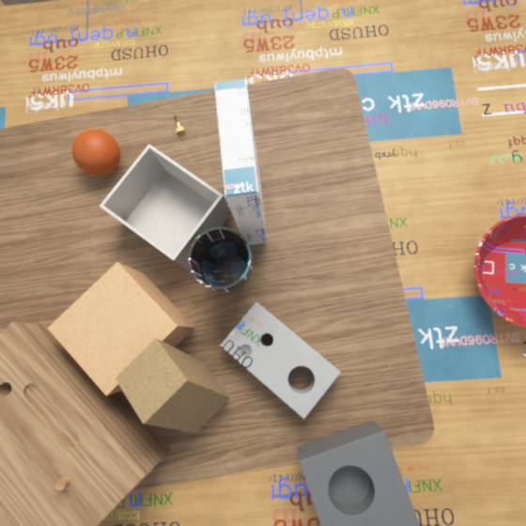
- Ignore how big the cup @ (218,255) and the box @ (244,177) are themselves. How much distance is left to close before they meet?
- 0.5cm.
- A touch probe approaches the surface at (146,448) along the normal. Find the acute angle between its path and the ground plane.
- 0°.
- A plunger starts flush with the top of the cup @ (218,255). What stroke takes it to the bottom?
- 6.7cm.
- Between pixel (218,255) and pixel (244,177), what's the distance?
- 13.2cm.
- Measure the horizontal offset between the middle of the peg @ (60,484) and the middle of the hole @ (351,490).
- 20.6cm.
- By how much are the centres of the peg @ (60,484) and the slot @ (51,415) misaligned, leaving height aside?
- 4.8cm.
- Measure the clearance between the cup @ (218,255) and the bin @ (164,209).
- 1.1cm.
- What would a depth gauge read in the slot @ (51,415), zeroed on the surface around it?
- 0.4cm.
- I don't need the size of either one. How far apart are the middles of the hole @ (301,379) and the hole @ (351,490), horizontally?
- 8.5cm.
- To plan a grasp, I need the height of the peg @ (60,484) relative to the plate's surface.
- 0.7cm.
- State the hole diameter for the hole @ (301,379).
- 2.2cm.
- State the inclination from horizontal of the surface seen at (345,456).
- 0°.
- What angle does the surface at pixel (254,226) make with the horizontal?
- 90°.
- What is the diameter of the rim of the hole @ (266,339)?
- 1.1cm.
